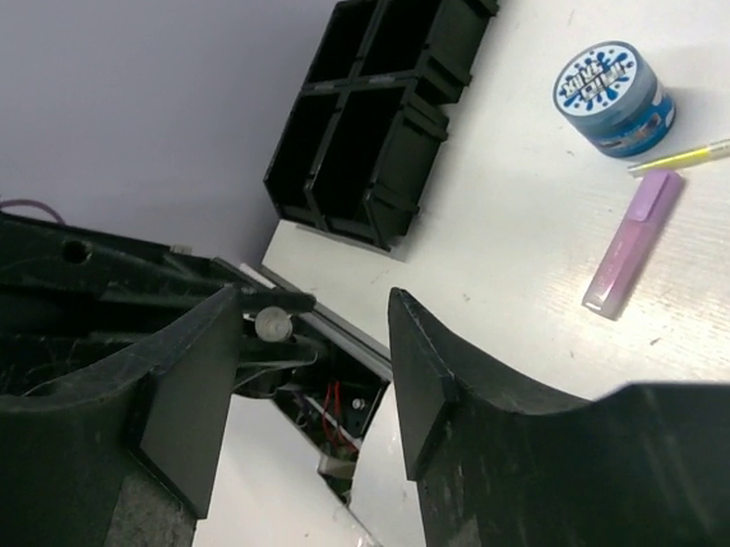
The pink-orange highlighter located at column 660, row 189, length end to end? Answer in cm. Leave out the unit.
11.5
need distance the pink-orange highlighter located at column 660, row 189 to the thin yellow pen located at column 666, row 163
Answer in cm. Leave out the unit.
2.9
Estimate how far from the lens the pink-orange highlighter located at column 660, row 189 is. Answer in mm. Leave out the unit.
359
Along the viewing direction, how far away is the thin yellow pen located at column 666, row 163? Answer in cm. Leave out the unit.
37.4
